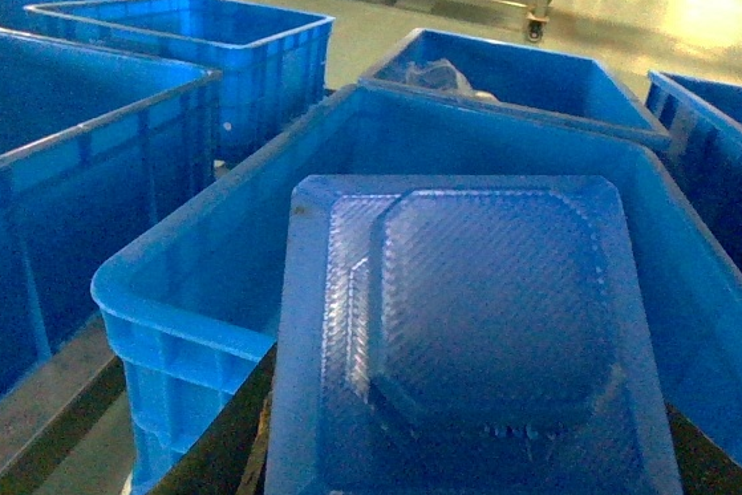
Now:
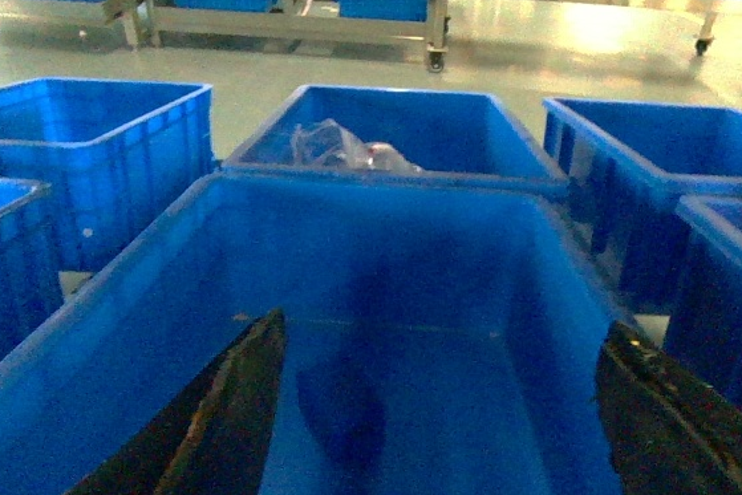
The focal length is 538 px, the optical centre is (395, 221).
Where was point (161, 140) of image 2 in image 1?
[291, 58]
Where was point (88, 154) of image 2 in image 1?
[240, 56]
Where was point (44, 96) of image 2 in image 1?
[186, 9]
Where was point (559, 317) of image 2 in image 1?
[649, 243]
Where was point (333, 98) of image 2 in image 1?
[444, 44]
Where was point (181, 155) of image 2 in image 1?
[302, 77]
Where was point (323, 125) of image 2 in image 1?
[437, 64]
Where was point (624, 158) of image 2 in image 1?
[727, 128]
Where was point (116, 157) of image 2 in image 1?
[258, 64]
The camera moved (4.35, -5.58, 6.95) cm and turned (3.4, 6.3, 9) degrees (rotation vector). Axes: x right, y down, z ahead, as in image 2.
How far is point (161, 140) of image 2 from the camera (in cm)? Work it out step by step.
In image 1: (291, 58)
Lens distortion: small
Corrected for the turn = (291, 58) rotated by (-3.4, -6.3, -9) degrees = (208, 111)
Disparity in x = 208 - 161 = 47 px
Pixels from centre = 208 - 395 = -187 px
Depth = (focal length * move right - pixels from centre * move ahead) / disparity = (538 * 4.35 - (-187) * 6.95) / 47 = (2340.3 - (-1299.65)) / 47 = 3639.95 / 47 = 77.4 cm
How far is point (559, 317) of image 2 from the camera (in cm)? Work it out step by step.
In image 1: (649, 243)
Lens distortion: small
Corrected for the turn = (649, 243) rotated by (-3.4, -6.3, -9) degrees = (583, 239)
Disparity in y = 239 - 317 = -78 px
Pixels from centre = 239 - 221 = 18 px
Depth = (focal length * move down - pixels from centre * move ahead) / disparity = (538 * (-5.58) - 18 * 6.95) / (-78) = (-3002.04 - 125.1) / (-78) = -3127.14 / (-78) = 40.1 cm
